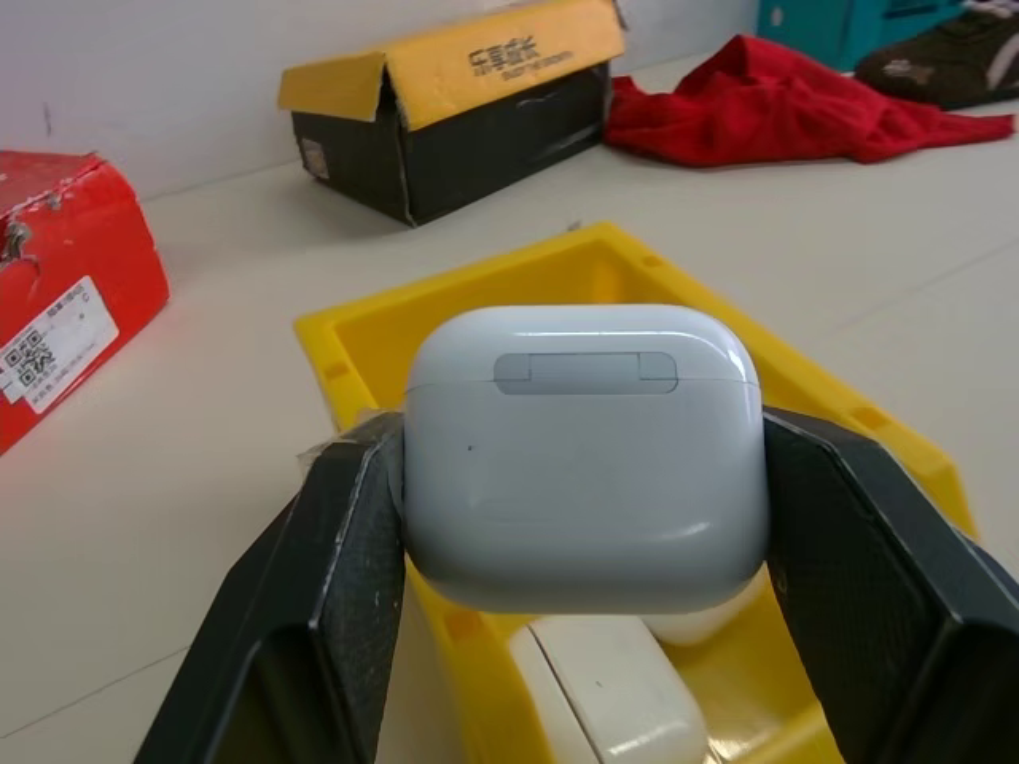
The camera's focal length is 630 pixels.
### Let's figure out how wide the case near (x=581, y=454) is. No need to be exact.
5 cm

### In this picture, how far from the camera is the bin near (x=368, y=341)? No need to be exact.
23 cm

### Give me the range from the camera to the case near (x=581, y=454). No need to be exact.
8 cm

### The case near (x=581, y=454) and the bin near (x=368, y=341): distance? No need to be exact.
16 cm

